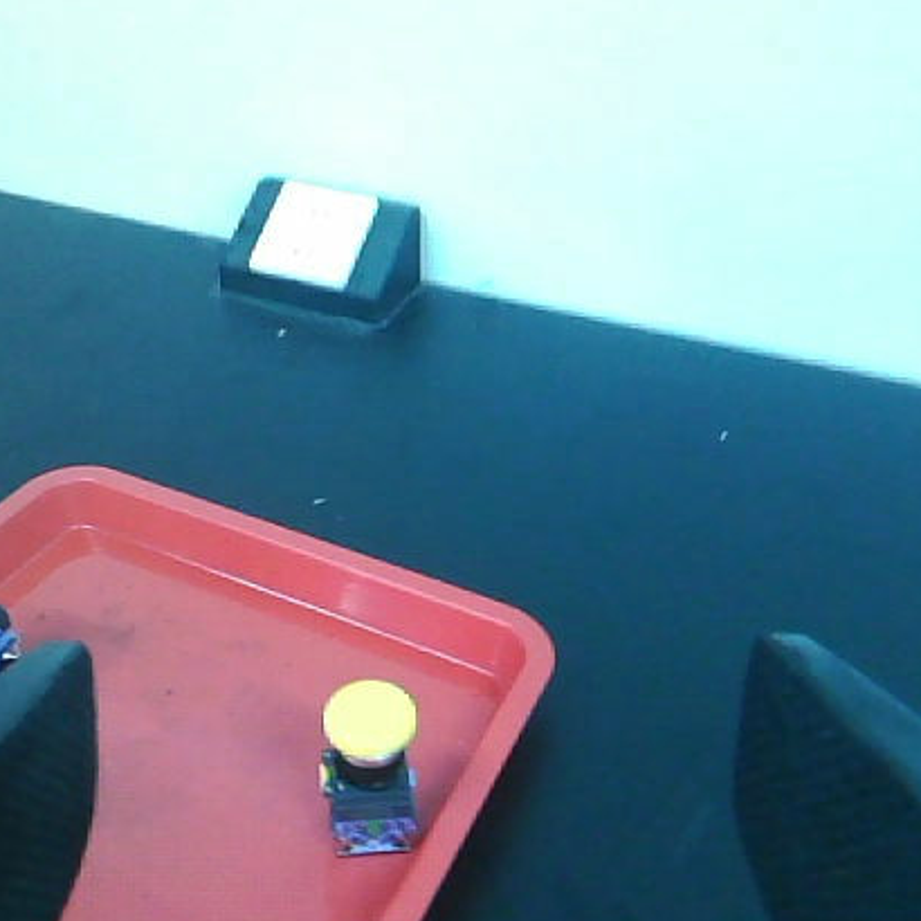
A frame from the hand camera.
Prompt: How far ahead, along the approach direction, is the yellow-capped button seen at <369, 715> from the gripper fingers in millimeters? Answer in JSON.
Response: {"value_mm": 284}

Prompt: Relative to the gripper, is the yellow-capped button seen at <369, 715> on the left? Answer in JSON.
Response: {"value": true}

